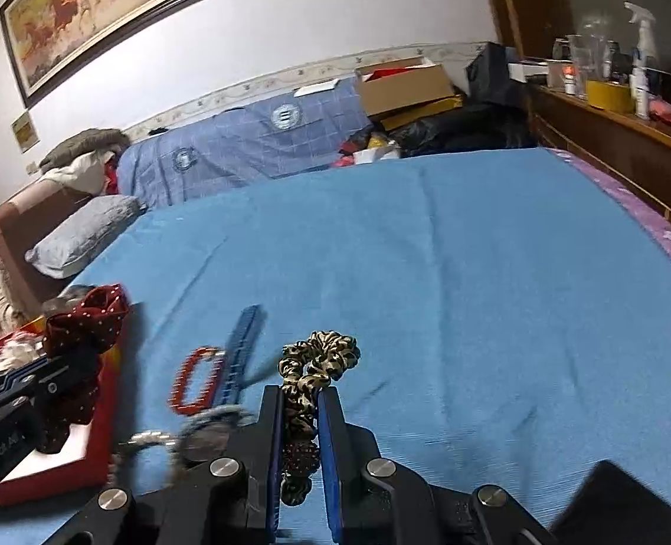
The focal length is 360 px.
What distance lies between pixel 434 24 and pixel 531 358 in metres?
1.76

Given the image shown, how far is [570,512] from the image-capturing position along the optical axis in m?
0.12

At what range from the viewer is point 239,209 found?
22.47 inches

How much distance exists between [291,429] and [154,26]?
2.23 metres

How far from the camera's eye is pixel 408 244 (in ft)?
1.22

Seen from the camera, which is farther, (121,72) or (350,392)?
(121,72)

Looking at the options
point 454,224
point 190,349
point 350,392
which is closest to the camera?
point 350,392

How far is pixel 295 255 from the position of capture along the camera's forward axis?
15.78 inches

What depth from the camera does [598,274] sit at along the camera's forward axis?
0.879ft

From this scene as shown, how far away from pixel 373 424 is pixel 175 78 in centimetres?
210.0

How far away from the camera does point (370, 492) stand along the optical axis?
0.07 meters

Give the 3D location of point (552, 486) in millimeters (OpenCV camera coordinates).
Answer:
(120, 108, 142)

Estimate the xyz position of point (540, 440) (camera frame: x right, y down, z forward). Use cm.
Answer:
(12.1, 9.2, 16.7)

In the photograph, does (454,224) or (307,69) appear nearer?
(454,224)

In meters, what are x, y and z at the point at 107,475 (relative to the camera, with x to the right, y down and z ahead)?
(-0.152, 0.136, 0.179)

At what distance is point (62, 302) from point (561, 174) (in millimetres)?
651

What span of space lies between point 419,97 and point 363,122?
34.6cm

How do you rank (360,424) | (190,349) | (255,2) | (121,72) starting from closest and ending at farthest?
(360,424)
(190,349)
(255,2)
(121,72)

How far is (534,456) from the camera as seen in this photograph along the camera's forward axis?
0.16 metres

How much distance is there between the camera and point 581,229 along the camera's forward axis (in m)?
0.33

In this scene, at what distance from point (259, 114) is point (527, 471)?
5.585 ft

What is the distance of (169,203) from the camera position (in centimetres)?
170.8

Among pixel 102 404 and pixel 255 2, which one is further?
pixel 255 2
